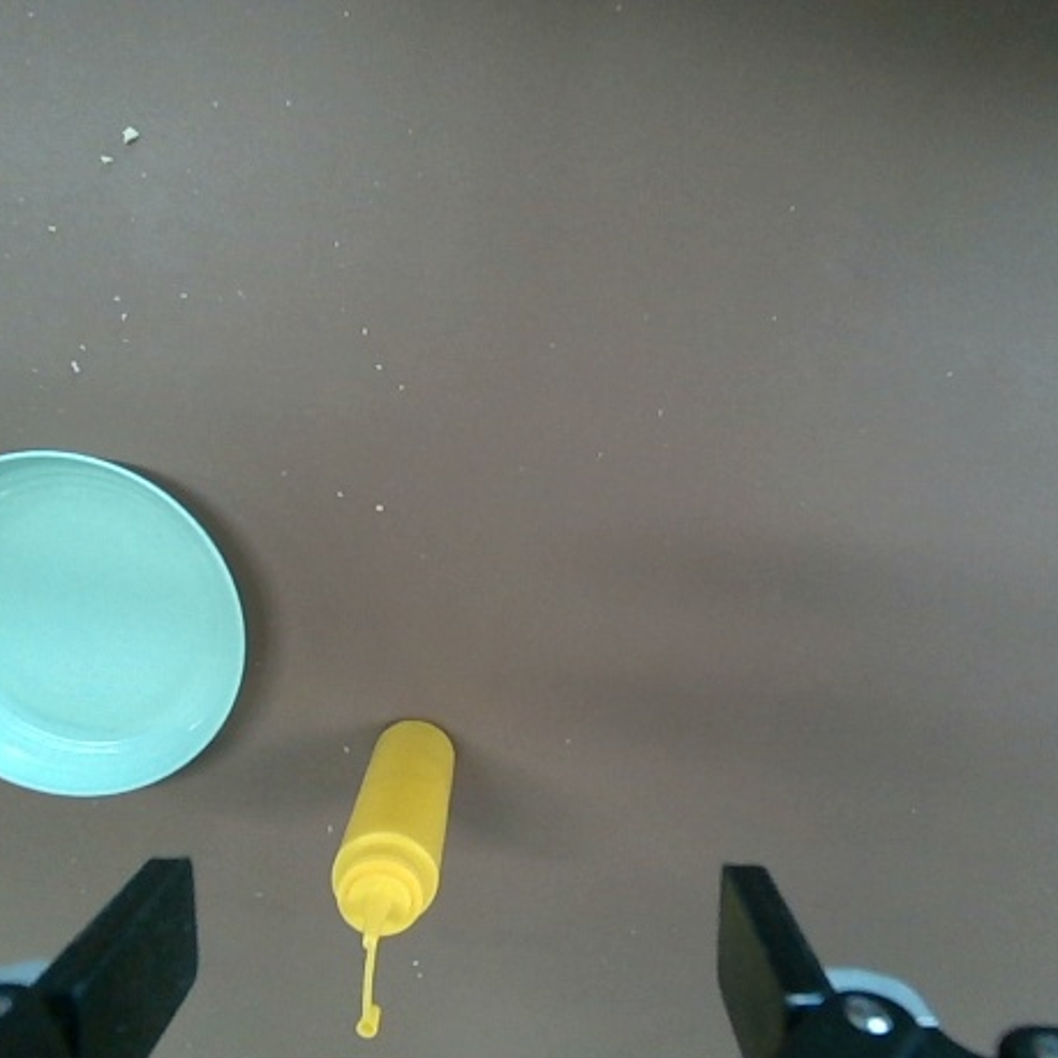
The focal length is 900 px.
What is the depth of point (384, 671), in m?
0.52
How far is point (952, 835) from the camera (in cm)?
55.3
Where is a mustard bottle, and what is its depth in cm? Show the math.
Location: (398, 821)
Opposite edges: (336, 858), (434, 893)
Apparent size = sqrt((434 - 336)^2 + (893 - 858)^2) = 104 px
True size ≈ 4.9 cm
Distance = focal length * true size / apparent size = 900 * 4.9 / 104 = 42.4 cm
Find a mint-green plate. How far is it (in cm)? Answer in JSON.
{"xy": [65, 624], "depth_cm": 50.8}
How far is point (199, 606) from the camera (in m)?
0.50
